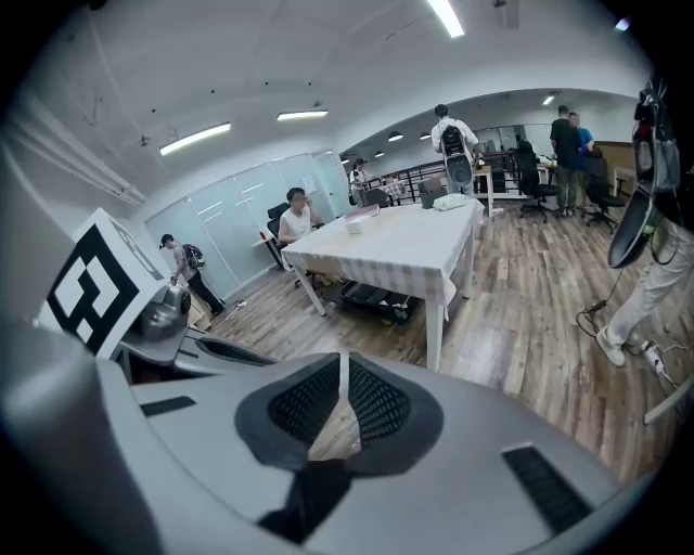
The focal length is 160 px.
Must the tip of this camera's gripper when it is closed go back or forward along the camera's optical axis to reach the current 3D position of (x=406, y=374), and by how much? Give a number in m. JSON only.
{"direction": "back", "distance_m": 0.032}

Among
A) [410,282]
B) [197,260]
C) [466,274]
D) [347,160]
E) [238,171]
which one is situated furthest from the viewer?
[347,160]

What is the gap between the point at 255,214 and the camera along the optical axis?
3448 millimetres

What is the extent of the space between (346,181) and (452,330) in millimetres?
5283

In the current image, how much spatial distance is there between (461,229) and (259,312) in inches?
94.95

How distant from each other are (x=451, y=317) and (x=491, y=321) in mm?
284

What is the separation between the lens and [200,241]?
9.089 ft

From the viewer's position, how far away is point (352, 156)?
4.83m

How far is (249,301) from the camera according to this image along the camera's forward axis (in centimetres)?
259.9

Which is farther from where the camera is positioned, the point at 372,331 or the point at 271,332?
the point at 271,332

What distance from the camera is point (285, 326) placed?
5.479 ft

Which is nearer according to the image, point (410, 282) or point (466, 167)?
point (410, 282)

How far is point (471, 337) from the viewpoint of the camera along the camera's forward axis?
2.813 ft

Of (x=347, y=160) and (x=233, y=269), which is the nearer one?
(x=233, y=269)

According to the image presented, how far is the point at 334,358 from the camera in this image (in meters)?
0.10

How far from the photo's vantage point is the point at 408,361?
915 mm

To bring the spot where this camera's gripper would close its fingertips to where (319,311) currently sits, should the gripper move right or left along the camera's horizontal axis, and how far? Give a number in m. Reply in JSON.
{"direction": "left", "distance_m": 0.245}

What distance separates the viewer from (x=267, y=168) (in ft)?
11.16

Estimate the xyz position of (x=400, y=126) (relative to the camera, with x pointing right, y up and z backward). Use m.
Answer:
(1.479, 3.948, -3.365)

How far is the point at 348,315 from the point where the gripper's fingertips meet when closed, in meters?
1.41

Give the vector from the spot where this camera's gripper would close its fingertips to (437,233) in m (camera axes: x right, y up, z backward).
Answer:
(0.374, 0.215, -0.486)

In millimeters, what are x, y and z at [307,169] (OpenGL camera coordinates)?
(-1051, 2918, -4065)

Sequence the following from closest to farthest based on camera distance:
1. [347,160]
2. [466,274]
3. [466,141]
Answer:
[466,274], [466,141], [347,160]

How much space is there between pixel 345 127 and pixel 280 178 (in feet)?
8.13

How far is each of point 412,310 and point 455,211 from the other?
2.140ft

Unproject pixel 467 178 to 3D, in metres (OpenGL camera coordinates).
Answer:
(1.646, 1.288, -1.711)

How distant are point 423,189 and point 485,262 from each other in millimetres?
1100
